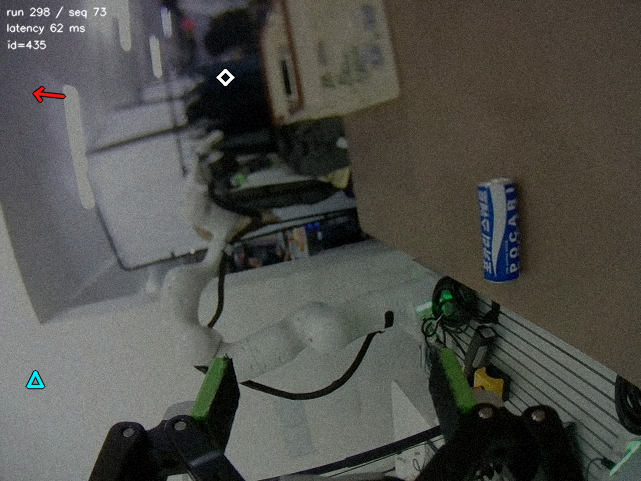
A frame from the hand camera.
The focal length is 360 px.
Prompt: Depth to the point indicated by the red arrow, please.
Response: The depth of the point indicated by the red arrow is 1.51m.

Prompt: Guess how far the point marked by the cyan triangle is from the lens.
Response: The point marked by the cyan triangle lies at roughly 1.44m from the camera.

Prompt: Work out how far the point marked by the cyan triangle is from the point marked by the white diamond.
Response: The distance of the point marked by the cyan triangle from the point marked by the white diamond is about 1.91m.

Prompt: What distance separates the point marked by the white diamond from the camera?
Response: As far as I can tell, the point marked by the white diamond is 1.68m from the camera.

